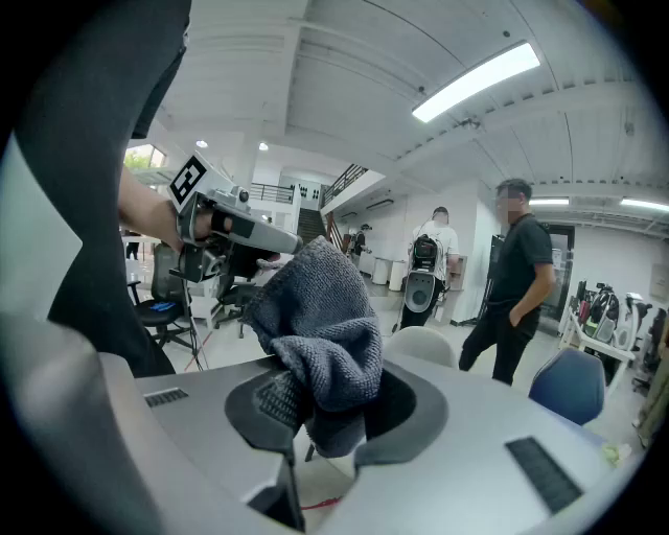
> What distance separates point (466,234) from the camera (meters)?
2.54 m.
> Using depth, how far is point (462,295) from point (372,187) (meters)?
3.10 m.
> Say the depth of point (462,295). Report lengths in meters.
2.57 m.
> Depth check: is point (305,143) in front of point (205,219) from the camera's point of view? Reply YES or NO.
NO.
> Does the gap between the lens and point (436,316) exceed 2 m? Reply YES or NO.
YES.
